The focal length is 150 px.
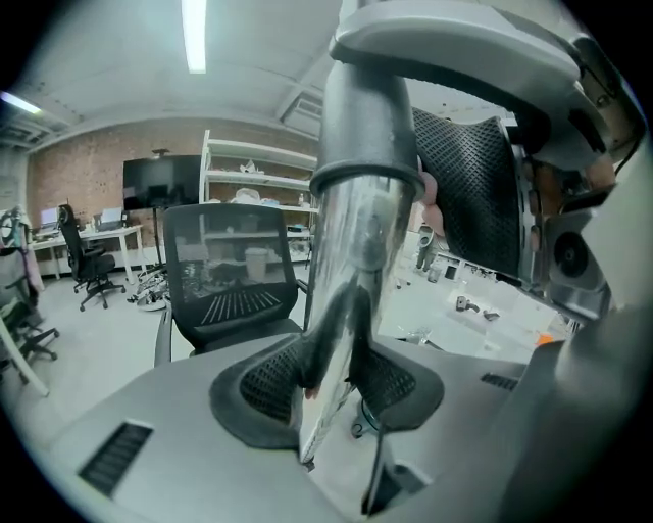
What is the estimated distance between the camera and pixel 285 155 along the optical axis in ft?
7.374

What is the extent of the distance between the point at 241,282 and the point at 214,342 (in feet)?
0.930

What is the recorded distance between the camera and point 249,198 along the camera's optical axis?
86.02 inches

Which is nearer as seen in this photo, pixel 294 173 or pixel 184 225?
pixel 184 225

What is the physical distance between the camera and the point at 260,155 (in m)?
2.249

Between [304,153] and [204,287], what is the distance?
3388mm

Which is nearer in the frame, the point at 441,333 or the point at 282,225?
the point at 282,225

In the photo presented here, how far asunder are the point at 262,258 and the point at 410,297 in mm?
2256

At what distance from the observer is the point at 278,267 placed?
2.163 ft

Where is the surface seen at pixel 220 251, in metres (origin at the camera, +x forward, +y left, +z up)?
(0.528, 0.399, 0.027)

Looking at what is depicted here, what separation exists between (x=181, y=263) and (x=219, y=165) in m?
2.736

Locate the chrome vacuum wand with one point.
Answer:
(351, 267)

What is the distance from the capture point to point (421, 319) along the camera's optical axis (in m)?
1.627

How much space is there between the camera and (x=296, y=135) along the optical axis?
270.2cm

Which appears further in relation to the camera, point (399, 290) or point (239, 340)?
point (399, 290)

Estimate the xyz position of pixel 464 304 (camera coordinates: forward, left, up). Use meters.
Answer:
(0.998, -1.155, -0.382)

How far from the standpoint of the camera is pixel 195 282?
1.475ft

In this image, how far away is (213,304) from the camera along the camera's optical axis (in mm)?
490
